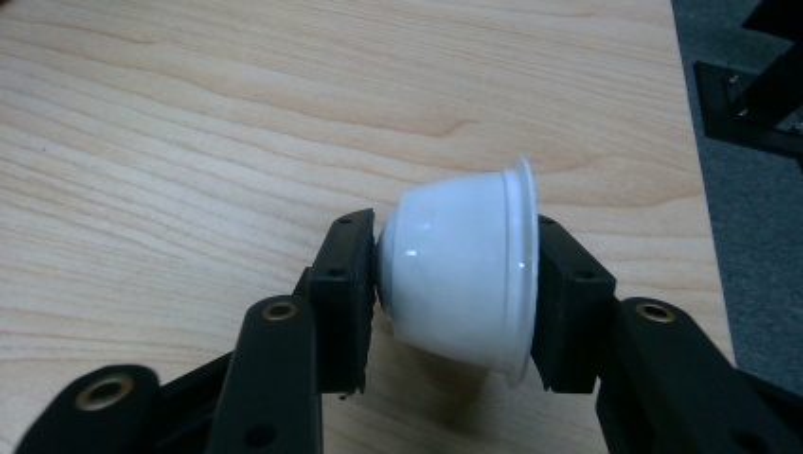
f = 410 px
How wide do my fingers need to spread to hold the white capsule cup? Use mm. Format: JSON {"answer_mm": 31}
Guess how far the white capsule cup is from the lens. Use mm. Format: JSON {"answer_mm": 80}
